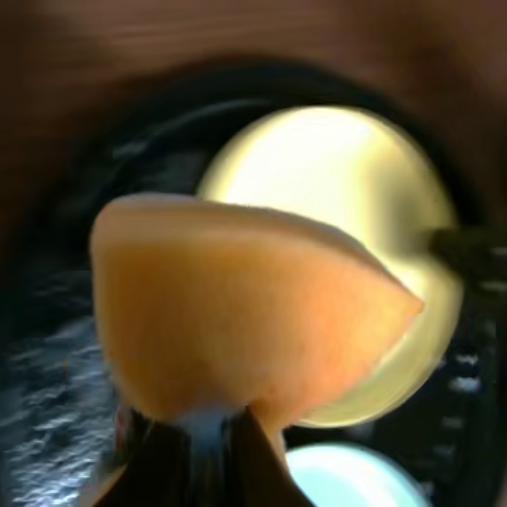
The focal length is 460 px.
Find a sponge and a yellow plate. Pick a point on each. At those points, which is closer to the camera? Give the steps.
Sponge: pixel (254, 311), depth ~ 9.7 cm
Yellow plate: pixel (323, 164), depth ~ 28.0 cm
Comparison: 9.7 < 28.0
Closer: sponge
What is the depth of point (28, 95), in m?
0.22
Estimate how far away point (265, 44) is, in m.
0.27
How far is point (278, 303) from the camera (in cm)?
10.0
